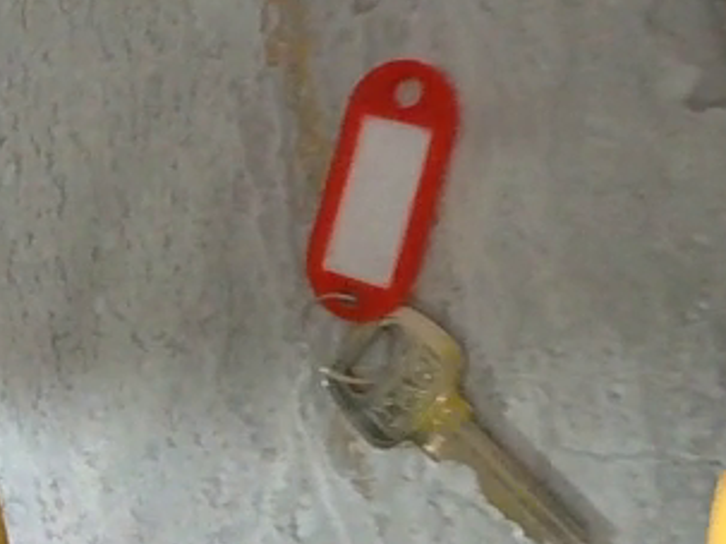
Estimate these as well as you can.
Measured across, the red tag comes to 21 mm.
The distance between the lens and the red tag is 173 mm.
Physically, the red tag is about 49 mm in length.
